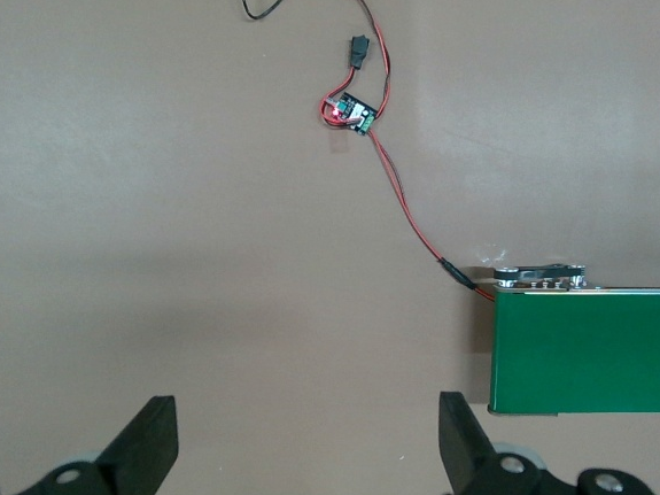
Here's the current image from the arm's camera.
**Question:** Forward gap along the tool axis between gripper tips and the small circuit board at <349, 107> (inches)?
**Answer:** 16.0 inches

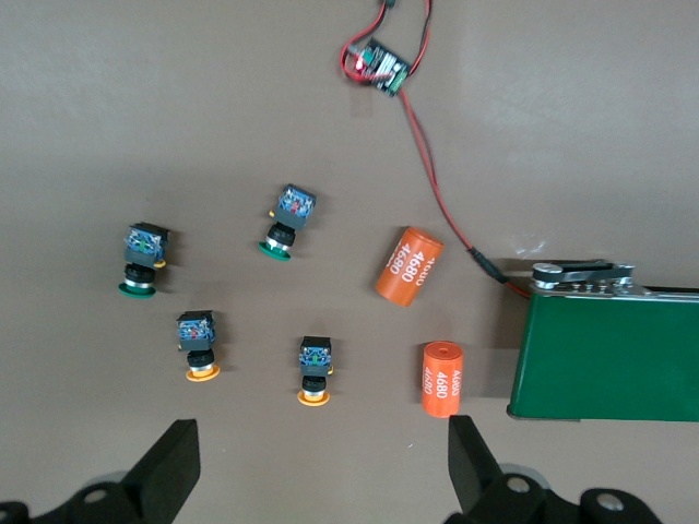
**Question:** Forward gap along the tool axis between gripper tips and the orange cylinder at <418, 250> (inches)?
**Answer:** 11.3 inches

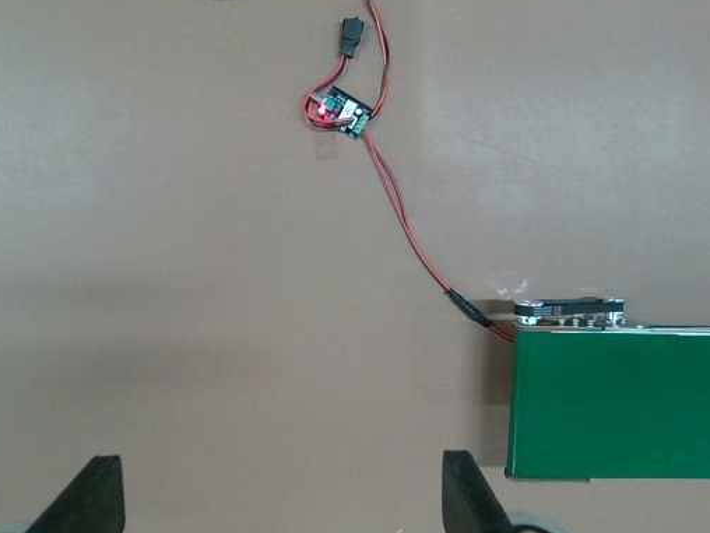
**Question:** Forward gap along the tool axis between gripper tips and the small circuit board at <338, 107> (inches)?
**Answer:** 16.0 inches

